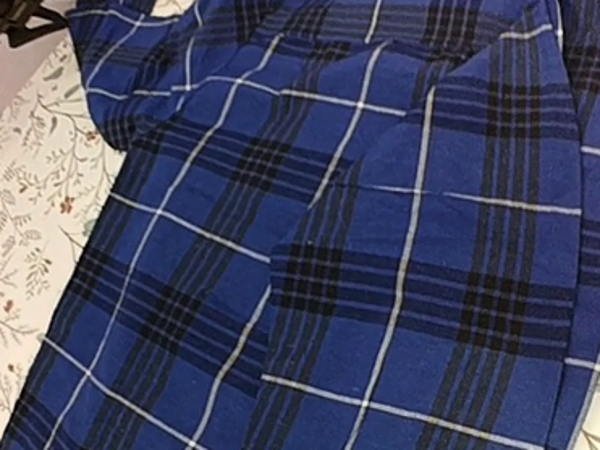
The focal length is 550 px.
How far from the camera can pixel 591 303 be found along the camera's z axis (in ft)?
0.83

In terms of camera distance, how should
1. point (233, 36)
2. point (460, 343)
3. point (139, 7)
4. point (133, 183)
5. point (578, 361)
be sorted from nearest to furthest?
point (578, 361) → point (460, 343) → point (133, 183) → point (233, 36) → point (139, 7)

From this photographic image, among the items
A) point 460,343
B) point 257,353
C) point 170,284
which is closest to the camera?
point 460,343

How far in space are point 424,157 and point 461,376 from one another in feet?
0.41

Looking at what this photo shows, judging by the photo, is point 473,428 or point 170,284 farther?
point 170,284

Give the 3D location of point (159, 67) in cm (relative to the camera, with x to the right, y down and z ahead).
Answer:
(-12.7, -14.5, 48.0)

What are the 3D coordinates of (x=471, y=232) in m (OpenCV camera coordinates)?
(0.094, 0.004, 0.294)

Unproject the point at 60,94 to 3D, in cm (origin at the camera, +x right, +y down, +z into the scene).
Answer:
(-25.8, -14.3, 54.9)

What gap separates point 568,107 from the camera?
0.30 meters

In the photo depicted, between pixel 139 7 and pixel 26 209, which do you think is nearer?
pixel 26 209

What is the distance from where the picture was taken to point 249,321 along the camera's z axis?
332mm

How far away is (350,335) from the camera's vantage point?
0.986 ft

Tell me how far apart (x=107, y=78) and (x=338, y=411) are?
379 mm

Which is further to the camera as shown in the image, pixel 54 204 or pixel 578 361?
pixel 54 204

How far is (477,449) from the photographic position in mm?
245

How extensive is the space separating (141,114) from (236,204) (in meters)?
0.13

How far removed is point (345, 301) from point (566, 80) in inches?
7.53

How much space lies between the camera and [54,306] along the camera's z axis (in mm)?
410

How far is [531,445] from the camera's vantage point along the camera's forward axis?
23.5 cm

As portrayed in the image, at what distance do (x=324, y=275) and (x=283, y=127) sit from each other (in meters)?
0.13

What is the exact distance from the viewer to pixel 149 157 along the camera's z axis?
41.7 cm

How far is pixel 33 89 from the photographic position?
1.909ft

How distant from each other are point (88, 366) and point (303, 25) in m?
0.32
